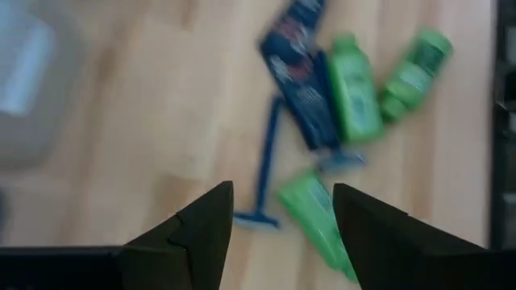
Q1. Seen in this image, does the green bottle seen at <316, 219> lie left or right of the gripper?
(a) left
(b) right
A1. b

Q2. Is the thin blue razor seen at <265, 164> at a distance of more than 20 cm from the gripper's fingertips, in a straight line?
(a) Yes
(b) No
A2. b

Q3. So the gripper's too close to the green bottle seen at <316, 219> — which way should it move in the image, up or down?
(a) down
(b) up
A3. b

